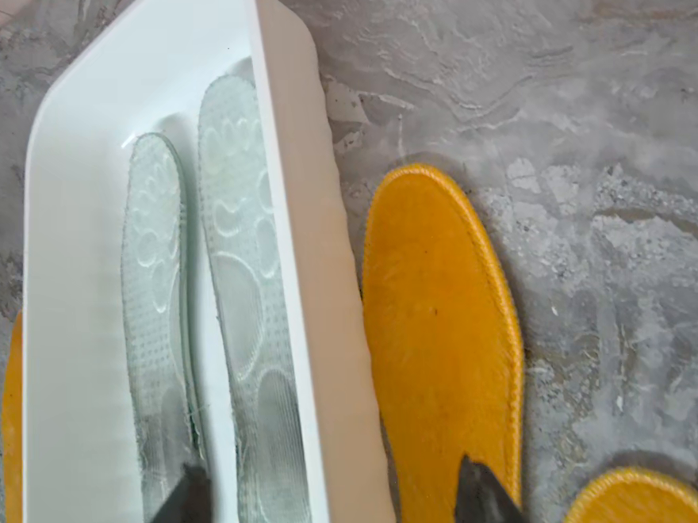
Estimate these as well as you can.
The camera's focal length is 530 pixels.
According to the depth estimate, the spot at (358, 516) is 22.1 cm from the camera.
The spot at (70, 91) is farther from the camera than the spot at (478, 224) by 13.2 cm.
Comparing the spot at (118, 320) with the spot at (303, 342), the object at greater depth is the spot at (118, 320).
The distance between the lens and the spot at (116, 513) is 37.0 cm.
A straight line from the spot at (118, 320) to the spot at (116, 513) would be 11.9 cm long.
